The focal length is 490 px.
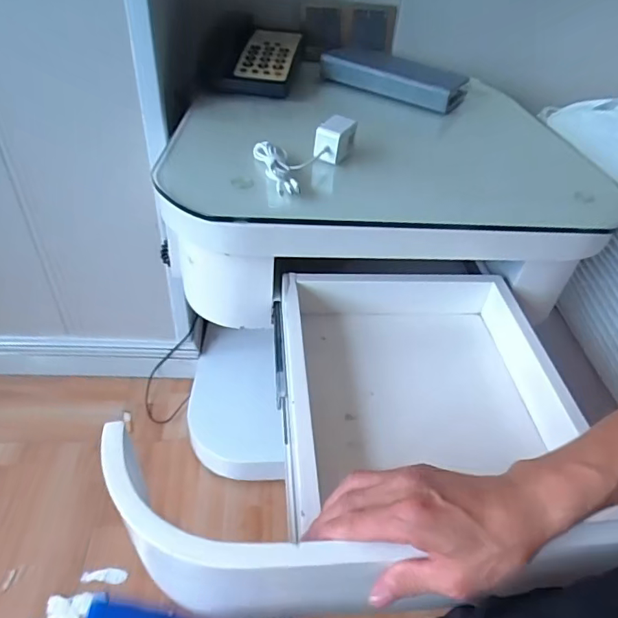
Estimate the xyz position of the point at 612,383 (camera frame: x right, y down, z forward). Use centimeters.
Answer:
(44.4, 10.9, 71.3)

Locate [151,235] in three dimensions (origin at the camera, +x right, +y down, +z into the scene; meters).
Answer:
(-0.295, -0.138, 0.912)

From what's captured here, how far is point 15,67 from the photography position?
0.718m

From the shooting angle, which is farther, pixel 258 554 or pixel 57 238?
pixel 57 238

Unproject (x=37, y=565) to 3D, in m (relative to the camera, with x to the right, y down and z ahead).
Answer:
(-0.431, 0.406, 0.773)

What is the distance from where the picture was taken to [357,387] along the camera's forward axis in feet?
1.863

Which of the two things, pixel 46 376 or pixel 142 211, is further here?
pixel 46 376

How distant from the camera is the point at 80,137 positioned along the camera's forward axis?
785 millimetres

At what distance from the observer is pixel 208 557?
12.57 inches

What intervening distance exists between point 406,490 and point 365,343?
30.4cm

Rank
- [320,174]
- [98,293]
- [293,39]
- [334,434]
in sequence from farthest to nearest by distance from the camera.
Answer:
[98,293] > [293,39] > [320,174] > [334,434]

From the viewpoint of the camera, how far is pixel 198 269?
597 millimetres

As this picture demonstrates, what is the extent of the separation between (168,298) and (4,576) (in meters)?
0.526

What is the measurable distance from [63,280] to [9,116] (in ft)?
0.993

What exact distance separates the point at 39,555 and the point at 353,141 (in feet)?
2.624

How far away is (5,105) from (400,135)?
594 millimetres

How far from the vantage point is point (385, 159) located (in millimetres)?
677

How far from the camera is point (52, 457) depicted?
2.931ft

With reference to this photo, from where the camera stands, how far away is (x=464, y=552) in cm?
29.8

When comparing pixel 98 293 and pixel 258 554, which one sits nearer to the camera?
pixel 258 554

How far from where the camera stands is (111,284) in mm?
953

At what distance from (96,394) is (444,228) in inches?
31.96

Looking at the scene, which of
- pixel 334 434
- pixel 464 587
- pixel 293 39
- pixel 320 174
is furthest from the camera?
pixel 293 39
